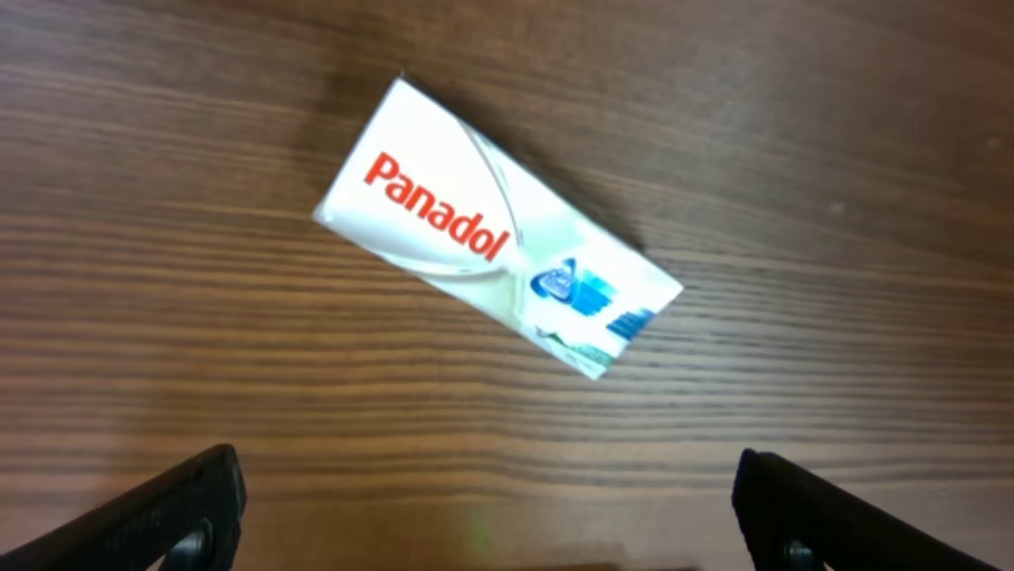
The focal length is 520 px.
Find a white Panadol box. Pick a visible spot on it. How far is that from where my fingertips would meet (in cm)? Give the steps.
Where the fingertips would meet: at (501, 472), depth ≈ 9.5 cm
White Panadol box: at (434, 200), depth ≈ 15.8 cm
Ahead = object depth − fingertip depth = 15.8 − 9.5 = 6.3 cm
Right of the fingertips ≈ -2.0 cm
Down from the fingertips ≈ -6.0 cm
Distance = √(ahead² + right² + down²) = √(6.3² + (-2.0)² + (-6.0)²) = 8.9 cm
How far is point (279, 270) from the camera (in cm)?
18.7
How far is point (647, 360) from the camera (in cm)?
23.7
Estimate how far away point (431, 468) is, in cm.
24.7
